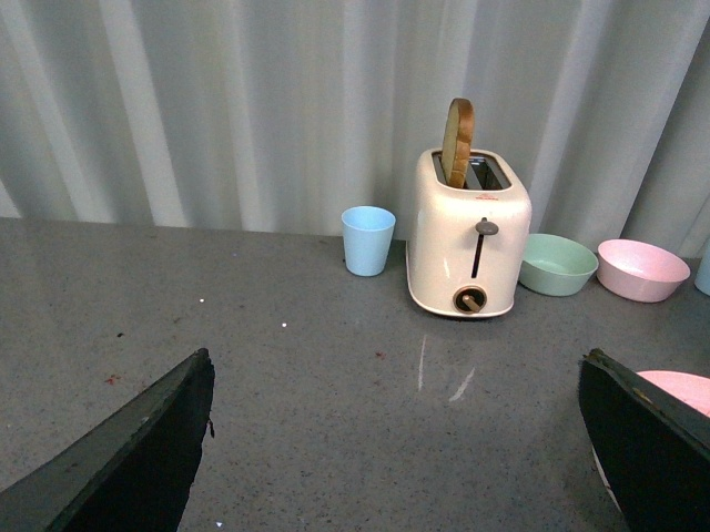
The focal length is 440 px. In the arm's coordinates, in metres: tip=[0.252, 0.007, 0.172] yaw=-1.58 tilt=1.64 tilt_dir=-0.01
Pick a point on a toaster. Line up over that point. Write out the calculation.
Toaster: at (467, 243)
Where the gripper would land: below the picture
Gap right in the picture ≈ 0.123 m
Gap up in the picture ≈ 0.388 m
Picture right, in the arm's axes = (cos(yaw), sin(yaw)) = (cos(-1.58), sin(-1.58)) = (-0.009, -1.000)
Picture up, in the arm's axes = (-sin(yaw), cos(yaw)) = (1.000, -0.009)
Move = gap right × picture right + gap up × picture up = 0.123 × (-0.009, -1.000) + 0.388 × (1.000, -0.009) = (0.387, -0.126) m
Target = tip + move = (0.252, 0.007) + (0.387, -0.126) = (0.639, -0.119) m
Distance to move = √(0.387² + (-0.126)²) = 0.407 m
Lined up before moving (within 0.02 m)? 0.407 ≥ 0.02, so no
